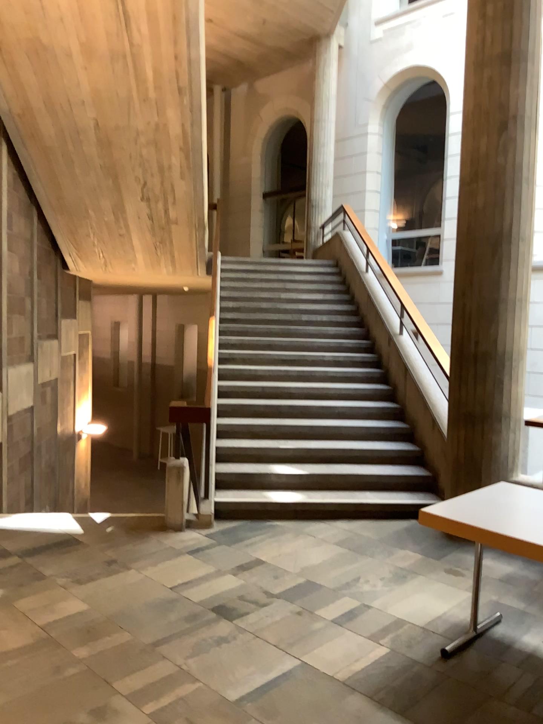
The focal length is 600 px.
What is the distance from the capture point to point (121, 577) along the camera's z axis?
3664 millimetres

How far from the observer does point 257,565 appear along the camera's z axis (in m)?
3.89

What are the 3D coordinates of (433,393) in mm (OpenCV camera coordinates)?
(1263, 304, 4668)

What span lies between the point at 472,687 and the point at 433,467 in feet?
7.52

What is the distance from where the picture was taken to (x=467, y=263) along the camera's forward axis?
14.7ft

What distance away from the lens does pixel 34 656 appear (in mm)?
2783

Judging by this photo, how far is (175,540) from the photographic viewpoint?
4.32m

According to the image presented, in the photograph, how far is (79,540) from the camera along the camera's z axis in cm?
426

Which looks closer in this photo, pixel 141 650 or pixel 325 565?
pixel 141 650

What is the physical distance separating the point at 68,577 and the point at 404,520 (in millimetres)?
2589

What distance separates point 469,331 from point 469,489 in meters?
1.21

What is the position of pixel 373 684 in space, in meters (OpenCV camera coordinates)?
(0.46, 1.47, 2.66)

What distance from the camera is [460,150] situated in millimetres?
4531

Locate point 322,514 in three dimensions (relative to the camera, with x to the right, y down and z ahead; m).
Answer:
(0.43, 1.32, 4.92)

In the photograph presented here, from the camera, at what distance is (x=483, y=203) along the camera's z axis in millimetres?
4352

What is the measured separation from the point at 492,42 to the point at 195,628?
430 cm

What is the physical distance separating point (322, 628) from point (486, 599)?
1.04 meters

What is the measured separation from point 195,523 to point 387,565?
1.55 metres

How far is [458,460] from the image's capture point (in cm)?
459
